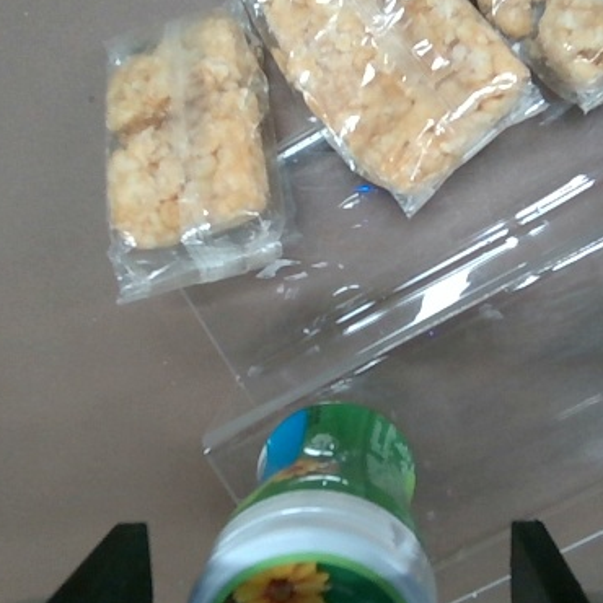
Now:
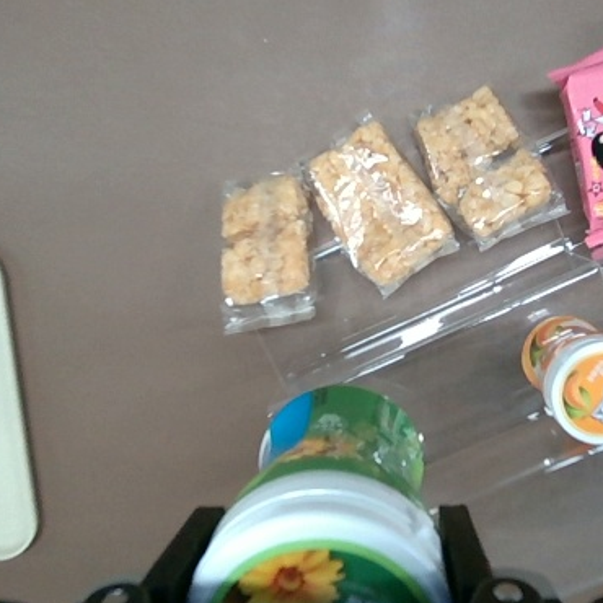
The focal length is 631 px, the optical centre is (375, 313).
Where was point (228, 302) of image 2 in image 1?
[124, 245]
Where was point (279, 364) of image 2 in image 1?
[236, 352]
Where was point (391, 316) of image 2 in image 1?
[421, 255]
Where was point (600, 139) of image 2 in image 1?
out of view
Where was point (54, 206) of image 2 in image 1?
out of view
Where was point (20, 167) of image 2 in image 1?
out of view
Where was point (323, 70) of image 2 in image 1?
out of view
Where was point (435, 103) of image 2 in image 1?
out of view
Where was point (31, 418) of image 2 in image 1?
out of view
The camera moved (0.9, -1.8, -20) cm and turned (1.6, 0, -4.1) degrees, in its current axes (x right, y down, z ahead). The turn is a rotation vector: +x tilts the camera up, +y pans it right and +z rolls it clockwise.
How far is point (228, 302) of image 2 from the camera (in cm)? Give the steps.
In image 1: (124, 245)
Lens distortion: small
With the camera's turn undone = (124, 245) rotated by (-1.6, 0, 4.1) degrees = (130, 245)
Parallax in x = 130 − 228 = -98 px
Pixels from centre = 130 − 375 = -245 px
Depth = (focal length × move right − pixels from centre × move ahead) / parallax = (631 × 0.9 − (-245) × (-20)) / (-98) = (567.9 − 4900) / (-98) = -4332.1 / (-98) = 44.2 cm
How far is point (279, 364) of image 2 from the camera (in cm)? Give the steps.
In image 1: (236, 352)
Lens distortion: small
With the camera's turn undone = (236, 352) rotated by (-1.6, 0, 4.1) degrees = (233, 360)
Parallax in x = 233 − 279 = -46 px
Pixels from centre = 233 − 375 = -142 px
Depth = (focal length × move right − pixels from centre × move ahead) / parallax = (631 × 0.9 − (-142) × (-20)) / (-46) = (567.9 − 2840) / (-46) = -2272.1 / (-46) = 49.4 cm
